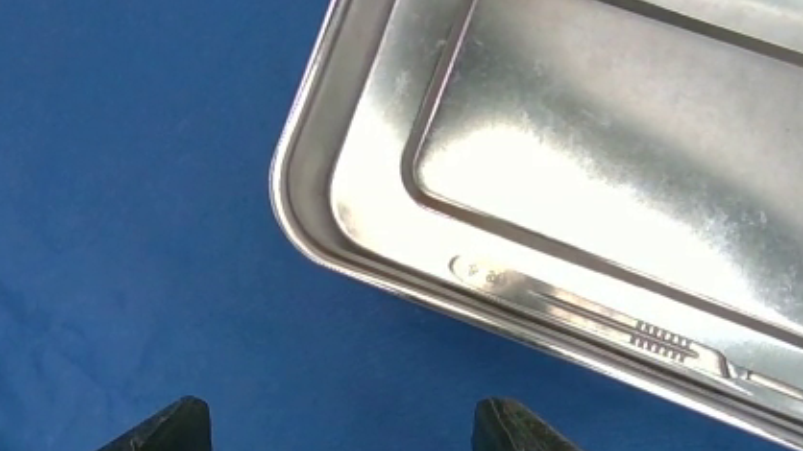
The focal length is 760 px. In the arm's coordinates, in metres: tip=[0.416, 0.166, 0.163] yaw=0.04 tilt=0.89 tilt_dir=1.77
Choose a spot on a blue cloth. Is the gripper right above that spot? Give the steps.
Blue cloth: pixel (35, 60)
Where the gripper would land: (419, 370)
Error right in the picture ≈ -0.157 m
Error up in the picture ≈ 0.125 m
Picture right, in the arm's axes = (cos(yaw), sin(yaw)) = (cos(0.04), sin(0.04)) = (0.999, 0.040)
Picture up, in the arm's axes = (-sin(yaw), cos(yaw)) = (-0.040, 0.999)
Move = error right × picture right + error up × picture up = -0.157 × (0.999, 0.040) + 0.125 × (-0.040, 0.999) = (-0.162, 0.119) m
Goal = tip + move = (0.416, 0.166) + (-0.162, 0.119) = (0.254, 0.285) m
Distance to move = √((-0.162)² + 0.119²) = 0.201 m
Lined up (within 0.02 m)? 0.201 ≥ 0.02, so no
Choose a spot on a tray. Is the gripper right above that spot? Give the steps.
Tray: pixel (644, 116)
Where the gripper would land: (419, 370)
Error right in the picture ≈ 0.081 m
Error up in the picture ≈ 0.092 m
Picture right, in the arm's axes = (cos(yaw), sin(yaw)) = (cos(0.04), sin(0.04)) = (0.999, 0.040)
Picture up, in the arm's axes = (-sin(yaw), cos(yaw)) = (-0.040, 0.999)
Move = error right × picture right + error up × picture up = 0.081 × (0.999, 0.040) + 0.092 × (-0.040, 0.999) = (0.077, 0.095) m
Goal = tip + move = (0.416, 0.166) + (0.077, 0.095) = (0.493, 0.261) m
Distance to move = √(0.077² + 0.095²) = 0.122 m
Lined up (within 0.02 m)? 0.122 ≥ 0.02, so no
